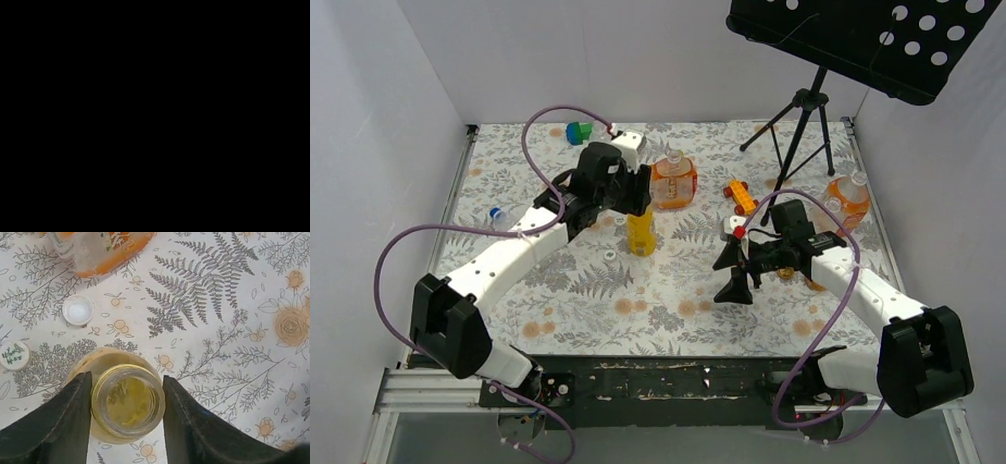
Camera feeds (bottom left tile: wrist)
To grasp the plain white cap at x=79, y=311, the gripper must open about 3.0 centimetres.
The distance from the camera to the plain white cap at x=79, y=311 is 34.4 centimetres.
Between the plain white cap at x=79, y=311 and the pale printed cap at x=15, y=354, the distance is 7.6 centimetres.
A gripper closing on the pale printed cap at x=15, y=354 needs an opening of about 3.0 centimetres.
